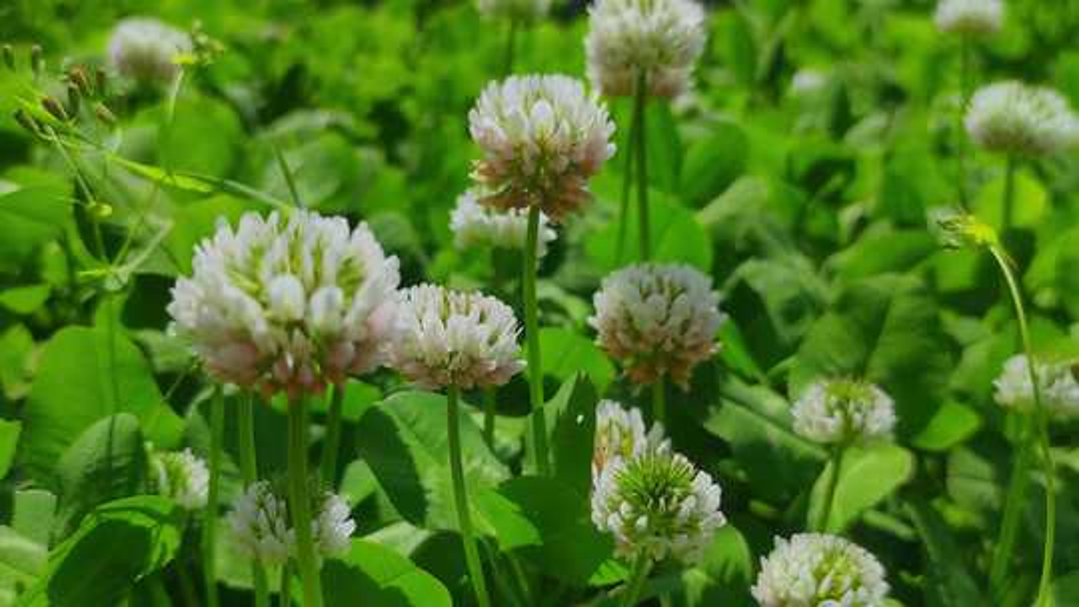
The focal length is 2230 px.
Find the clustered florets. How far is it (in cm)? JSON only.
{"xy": [288, 302], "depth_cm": 21.5}
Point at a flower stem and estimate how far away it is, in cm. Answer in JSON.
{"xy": [534, 346], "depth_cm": 27.6}
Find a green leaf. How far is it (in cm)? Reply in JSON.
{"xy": [882, 346], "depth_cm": 31.8}
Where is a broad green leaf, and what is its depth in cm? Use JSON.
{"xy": [82, 392], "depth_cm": 29.1}
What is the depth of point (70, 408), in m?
0.290
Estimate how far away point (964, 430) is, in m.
0.310
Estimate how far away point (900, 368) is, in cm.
31.5
